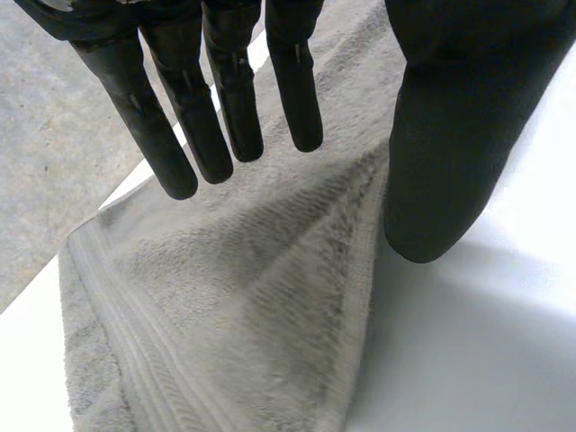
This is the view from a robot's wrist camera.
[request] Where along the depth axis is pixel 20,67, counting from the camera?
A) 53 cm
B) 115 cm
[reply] A
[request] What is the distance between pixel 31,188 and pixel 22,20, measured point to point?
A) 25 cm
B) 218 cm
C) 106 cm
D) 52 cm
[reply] A
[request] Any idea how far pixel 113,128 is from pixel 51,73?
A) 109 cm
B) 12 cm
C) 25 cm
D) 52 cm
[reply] B
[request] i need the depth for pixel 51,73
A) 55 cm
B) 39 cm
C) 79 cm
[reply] A
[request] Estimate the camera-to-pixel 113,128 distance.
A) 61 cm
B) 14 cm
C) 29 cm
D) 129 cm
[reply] A
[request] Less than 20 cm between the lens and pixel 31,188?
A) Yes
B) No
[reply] B
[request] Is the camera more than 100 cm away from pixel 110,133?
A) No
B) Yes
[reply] A
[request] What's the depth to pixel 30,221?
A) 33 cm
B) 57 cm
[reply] B
